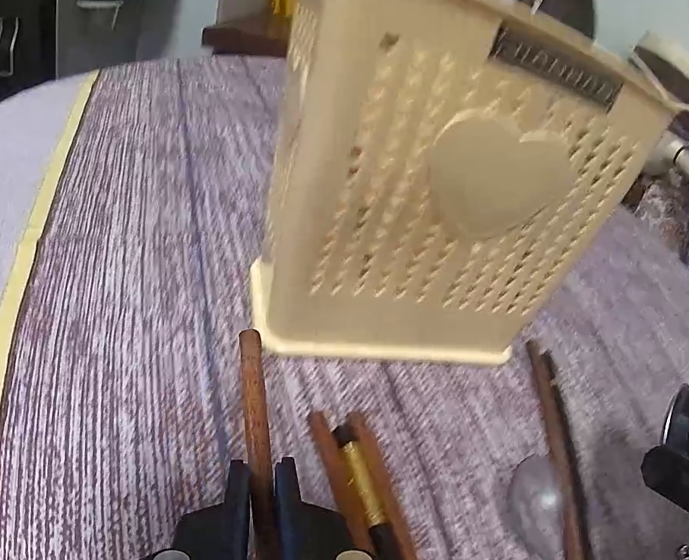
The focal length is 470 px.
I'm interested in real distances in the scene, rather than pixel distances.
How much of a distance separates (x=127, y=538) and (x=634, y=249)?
0.498m

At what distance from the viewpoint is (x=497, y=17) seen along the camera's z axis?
0.109 m

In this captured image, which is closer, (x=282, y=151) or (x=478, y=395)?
(x=282, y=151)

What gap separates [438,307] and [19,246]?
206mm

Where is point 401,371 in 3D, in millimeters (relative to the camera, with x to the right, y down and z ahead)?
(26, 40, 204)

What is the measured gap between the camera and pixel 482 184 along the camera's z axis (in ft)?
0.486

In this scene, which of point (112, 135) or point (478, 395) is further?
point (112, 135)

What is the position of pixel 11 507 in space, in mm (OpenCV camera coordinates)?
(-107, 72, 109)

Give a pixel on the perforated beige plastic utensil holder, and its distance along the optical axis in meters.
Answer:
(437, 187), 0.147 meters

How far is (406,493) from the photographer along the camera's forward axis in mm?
159

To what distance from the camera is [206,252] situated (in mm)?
228

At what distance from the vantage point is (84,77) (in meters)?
0.386

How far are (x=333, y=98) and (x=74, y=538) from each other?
0.502 ft

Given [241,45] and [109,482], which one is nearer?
[109,482]

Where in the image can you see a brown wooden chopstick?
[258,407]

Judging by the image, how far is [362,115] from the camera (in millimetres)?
126

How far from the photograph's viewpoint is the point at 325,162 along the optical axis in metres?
0.136

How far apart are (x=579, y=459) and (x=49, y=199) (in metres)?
0.320

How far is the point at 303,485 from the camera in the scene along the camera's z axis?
0.150m
